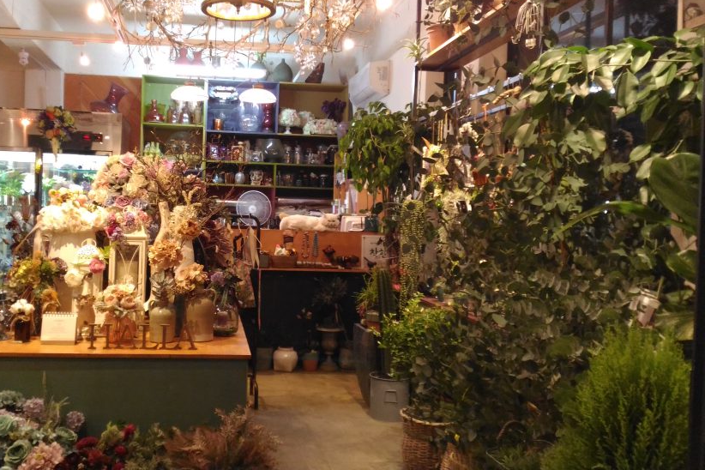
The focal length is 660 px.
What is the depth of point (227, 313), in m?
3.11
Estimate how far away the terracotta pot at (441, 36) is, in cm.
407.8
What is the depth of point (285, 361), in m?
5.92
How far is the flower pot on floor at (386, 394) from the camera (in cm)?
456.2
